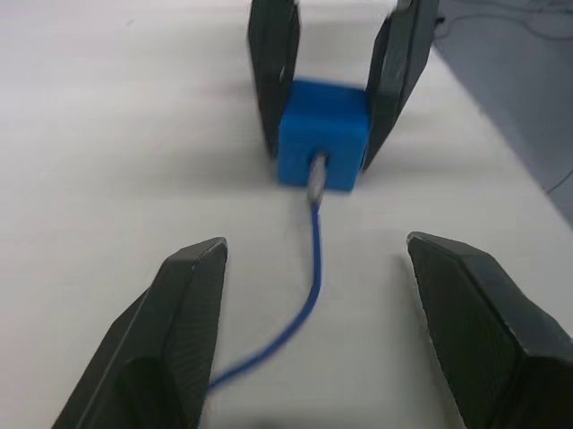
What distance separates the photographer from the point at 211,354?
0.077 metres

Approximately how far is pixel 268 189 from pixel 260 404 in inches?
2.81

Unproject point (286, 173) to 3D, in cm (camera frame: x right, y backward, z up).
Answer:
(0.0, -12.8, 1.4)

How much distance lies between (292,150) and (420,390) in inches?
3.14

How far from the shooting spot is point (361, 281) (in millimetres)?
103

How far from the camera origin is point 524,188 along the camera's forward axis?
0.429 ft

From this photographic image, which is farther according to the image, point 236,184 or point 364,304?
point 236,184

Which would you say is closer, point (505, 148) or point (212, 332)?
point (212, 332)

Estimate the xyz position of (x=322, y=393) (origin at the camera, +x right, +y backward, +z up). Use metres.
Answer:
(0.009, -0.084, -0.043)

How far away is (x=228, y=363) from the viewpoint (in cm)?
8.9

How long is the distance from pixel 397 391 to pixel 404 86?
0.088 meters

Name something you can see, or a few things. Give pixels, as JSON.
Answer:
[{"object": "lace", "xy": [312, 297]}]

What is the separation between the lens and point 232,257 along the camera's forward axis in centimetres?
10.9

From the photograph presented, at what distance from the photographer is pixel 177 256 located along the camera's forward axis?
0.076m

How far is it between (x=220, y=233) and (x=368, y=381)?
62mm

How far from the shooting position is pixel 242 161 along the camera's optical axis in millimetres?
140

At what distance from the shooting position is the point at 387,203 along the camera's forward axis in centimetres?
12.4

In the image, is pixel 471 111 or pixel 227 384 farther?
pixel 471 111
